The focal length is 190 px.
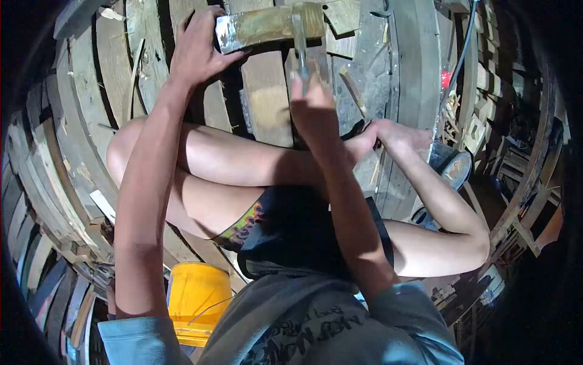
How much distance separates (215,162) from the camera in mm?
268

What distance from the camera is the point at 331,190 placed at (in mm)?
292

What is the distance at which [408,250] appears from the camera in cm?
34.2

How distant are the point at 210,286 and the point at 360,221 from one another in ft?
1.521

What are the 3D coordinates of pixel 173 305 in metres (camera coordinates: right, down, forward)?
(-0.343, 0.350, 0.389)

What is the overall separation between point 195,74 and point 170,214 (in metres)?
0.206

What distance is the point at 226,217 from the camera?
302 mm

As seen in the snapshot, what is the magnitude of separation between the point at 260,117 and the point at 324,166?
0.498 feet

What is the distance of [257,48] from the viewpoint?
240 mm

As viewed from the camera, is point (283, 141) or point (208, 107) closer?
point (208, 107)

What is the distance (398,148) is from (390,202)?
1.271ft

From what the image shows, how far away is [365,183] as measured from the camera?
66.0 centimetres

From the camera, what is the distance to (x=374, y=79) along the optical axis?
42.8 centimetres

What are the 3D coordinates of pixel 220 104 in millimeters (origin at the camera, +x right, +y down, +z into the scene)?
(-119, -144, 288)

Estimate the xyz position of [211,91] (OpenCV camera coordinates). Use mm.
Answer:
(-133, -162, 269)

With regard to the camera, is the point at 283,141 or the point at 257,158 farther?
the point at 283,141

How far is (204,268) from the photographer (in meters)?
0.506

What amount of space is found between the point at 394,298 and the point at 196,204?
0.333 metres

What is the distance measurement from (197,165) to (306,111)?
0.597 ft

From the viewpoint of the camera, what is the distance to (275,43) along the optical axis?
243mm
